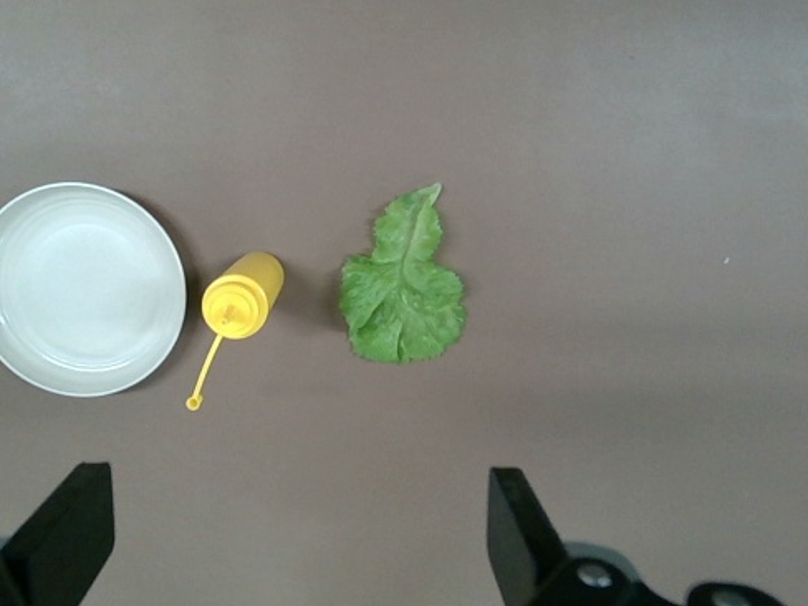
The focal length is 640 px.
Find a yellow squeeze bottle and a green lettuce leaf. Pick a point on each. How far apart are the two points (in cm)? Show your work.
Yellow squeeze bottle: pixel (239, 297), depth ≈ 44.9 cm
Green lettuce leaf: pixel (401, 300), depth ≈ 58.5 cm
Offset in the image plane ≈ 12.5 cm
Depth offset = 58.5 − 44.9 = 13.6 cm
Distance = √(offset in the image plane² + depth offset²) = √(12.5² + 13.6²) = 18.5 cm
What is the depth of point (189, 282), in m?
0.603
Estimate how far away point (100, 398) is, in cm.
61.9
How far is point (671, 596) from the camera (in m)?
0.640
